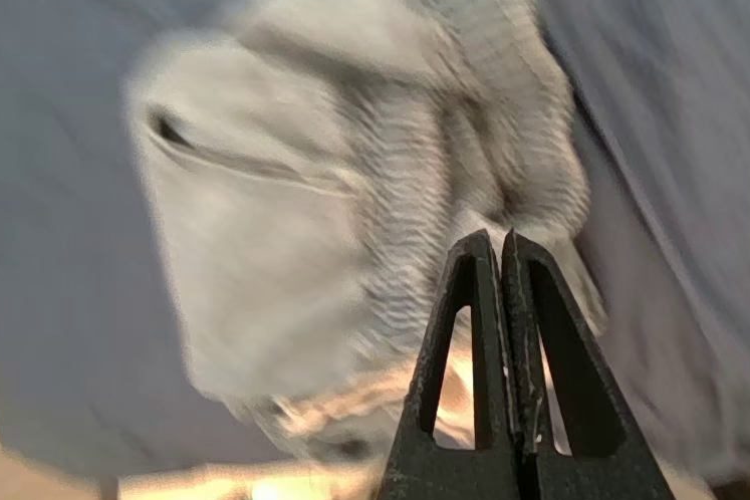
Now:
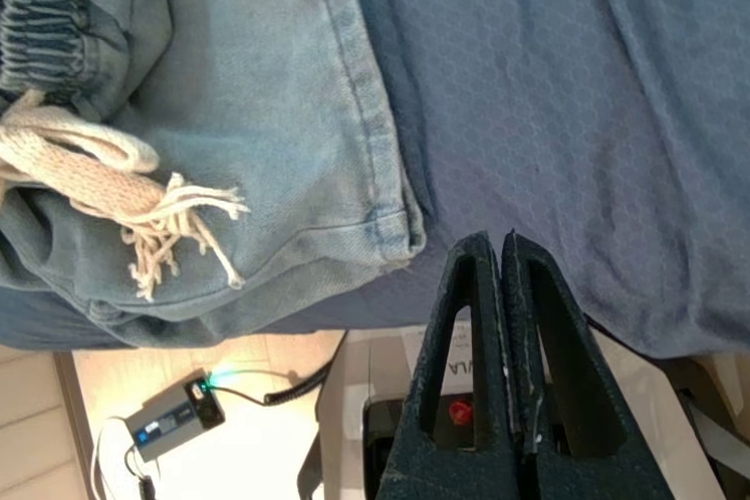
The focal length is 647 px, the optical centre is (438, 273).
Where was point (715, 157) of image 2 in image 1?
[733, 315]
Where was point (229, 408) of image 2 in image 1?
out of view
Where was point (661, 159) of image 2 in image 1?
[687, 316]
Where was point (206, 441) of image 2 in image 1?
out of view
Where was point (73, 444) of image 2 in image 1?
out of view
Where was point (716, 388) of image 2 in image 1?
out of view
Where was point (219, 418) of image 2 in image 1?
out of view
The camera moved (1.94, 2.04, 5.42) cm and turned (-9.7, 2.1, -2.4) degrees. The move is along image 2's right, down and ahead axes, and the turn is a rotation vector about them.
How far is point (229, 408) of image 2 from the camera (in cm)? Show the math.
In image 1: out of view, so can't triangulate
Depth by eye ≈ 123.4 cm
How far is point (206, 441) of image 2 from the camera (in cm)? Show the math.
In image 1: out of view, so can't triangulate
Depth by eye ≈ 128.8 cm
